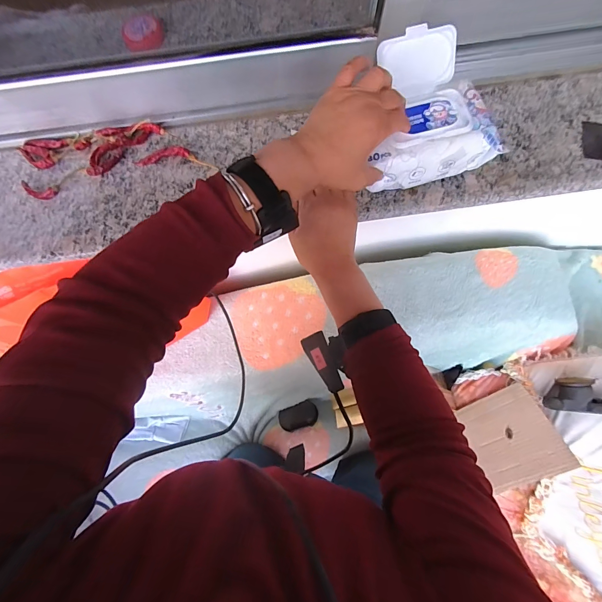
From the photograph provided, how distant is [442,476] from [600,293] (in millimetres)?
762

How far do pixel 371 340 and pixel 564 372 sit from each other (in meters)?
0.55

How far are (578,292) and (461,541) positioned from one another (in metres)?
0.76

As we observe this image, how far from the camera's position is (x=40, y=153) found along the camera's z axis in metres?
0.43

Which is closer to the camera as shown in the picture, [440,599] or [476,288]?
[440,599]

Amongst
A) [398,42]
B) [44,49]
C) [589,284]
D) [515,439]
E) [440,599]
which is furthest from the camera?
[589,284]

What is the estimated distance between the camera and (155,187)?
42.5 cm

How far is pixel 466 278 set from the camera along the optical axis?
55.0 centimetres

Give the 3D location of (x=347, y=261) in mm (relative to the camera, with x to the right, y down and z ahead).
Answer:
(53, -45, 370)

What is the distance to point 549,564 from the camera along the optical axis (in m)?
0.58

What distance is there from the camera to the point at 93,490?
192 mm

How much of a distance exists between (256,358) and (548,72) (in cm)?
62.6

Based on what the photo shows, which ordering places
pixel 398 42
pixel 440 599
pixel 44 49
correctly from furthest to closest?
pixel 44 49, pixel 398 42, pixel 440 599

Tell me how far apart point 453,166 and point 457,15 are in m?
0.27

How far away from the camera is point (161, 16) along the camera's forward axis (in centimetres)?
50.1

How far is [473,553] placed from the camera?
19.9 centimetres

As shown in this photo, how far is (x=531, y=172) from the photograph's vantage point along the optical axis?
16.27 inches

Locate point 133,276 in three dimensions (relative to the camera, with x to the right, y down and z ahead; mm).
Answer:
(-117, -17, 226)

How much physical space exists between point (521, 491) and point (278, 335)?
1.799 feet

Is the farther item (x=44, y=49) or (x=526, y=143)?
(x=44, y=49)

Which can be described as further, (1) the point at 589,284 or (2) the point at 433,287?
(1) the point at 589,284

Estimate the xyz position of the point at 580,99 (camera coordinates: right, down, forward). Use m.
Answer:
(0.384, -0.277, 0.442)

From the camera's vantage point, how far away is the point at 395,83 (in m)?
0.37
